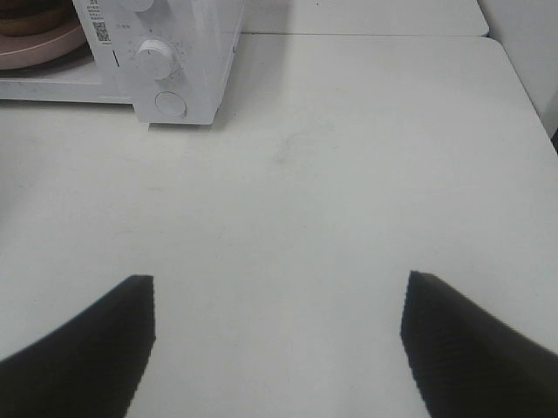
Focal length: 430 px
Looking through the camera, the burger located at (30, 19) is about 580 millimeters away.
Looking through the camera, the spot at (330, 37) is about 687 millimeters away.
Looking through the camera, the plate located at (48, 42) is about 535 millimeters away.
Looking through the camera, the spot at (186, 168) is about 506 millimeters away.
